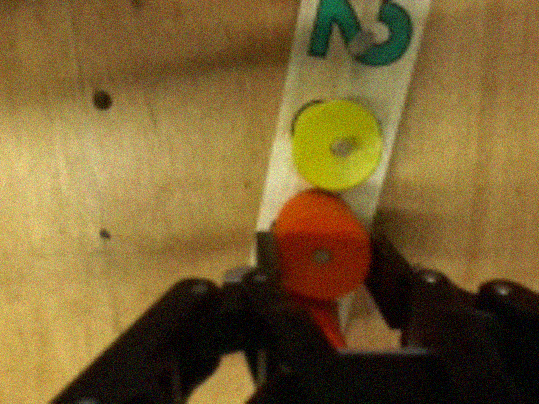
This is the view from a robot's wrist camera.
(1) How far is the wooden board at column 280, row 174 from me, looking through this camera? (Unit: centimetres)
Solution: 20.0 centimeters.
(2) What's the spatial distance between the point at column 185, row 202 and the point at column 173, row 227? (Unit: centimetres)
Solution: 1.5 centimeters.
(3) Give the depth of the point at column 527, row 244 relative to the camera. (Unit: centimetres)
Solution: 20.9 centimeters.
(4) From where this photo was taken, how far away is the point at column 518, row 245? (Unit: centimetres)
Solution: 20.9 centimeters.
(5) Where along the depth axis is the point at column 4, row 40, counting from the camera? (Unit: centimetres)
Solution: 19.5 centimeters.
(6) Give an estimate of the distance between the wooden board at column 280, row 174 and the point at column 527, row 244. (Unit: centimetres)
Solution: 12.6 centimeters.
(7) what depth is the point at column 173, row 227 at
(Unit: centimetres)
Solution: 21.2 centimeters.
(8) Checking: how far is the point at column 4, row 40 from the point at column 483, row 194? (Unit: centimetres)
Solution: 24.4 centimeters.
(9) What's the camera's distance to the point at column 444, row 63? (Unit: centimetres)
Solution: 19.0 centimeters.
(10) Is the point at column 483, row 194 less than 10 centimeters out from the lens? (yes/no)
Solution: No.
